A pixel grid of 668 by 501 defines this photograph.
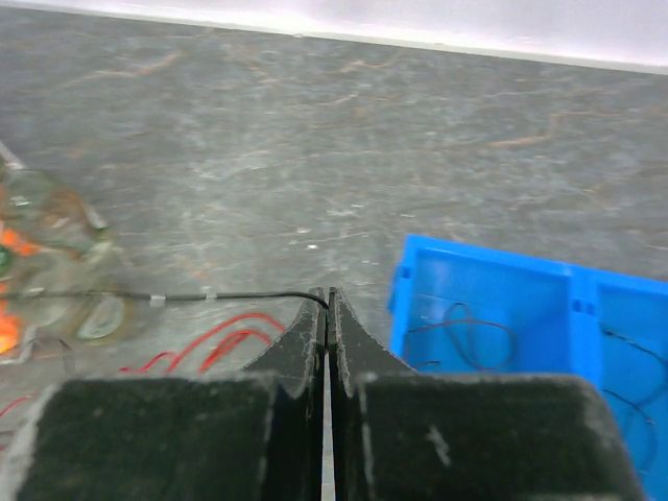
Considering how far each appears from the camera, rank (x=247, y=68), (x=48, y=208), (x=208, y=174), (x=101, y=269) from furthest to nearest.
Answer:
(x=247, y=68)
(x=208, y=174)
(x=101, y=269)
(x=48, y=208)

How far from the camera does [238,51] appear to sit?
2.010ft

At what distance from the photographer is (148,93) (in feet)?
1.907

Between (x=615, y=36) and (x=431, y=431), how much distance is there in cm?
74.8

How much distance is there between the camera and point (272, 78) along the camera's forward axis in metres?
0.588

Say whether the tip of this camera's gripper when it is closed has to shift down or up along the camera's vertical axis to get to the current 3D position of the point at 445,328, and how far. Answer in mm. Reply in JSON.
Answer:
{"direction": "down", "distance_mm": 63}

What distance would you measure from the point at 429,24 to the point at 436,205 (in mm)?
302

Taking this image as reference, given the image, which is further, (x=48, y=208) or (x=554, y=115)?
(x=554, y=115)

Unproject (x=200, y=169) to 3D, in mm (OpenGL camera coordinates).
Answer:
(-169, 105, -525)

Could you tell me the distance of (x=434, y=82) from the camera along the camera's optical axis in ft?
1.908

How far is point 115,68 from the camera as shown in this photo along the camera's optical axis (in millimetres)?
603

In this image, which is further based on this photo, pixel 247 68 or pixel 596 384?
pixel 247 68

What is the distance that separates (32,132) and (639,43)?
865 millimetres

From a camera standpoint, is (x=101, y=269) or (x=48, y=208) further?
(x=101, y=269)

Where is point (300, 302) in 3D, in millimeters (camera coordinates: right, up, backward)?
(-35, -56, -450)

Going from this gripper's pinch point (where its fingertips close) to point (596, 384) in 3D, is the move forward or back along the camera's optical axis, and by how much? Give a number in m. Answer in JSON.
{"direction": "forward", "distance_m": 0.155}

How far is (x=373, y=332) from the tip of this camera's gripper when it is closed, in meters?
0.298

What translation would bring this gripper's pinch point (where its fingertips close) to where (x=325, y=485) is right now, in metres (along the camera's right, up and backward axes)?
(0.001, -0.027, 0.071)

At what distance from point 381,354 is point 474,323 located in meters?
0.373

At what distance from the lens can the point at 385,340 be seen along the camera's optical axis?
43.2cm

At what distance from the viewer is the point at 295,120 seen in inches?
21.87

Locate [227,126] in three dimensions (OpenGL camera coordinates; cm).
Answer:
(-14.3, 16.9, -55.3)

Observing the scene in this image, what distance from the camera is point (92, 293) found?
363 mm

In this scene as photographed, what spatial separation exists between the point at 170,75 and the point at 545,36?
1.815 ft

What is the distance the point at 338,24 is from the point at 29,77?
0.468 m

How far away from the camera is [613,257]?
46.8cm

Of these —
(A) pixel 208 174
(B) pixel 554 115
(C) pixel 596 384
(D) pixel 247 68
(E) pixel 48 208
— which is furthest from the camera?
(D) pixel 247 68
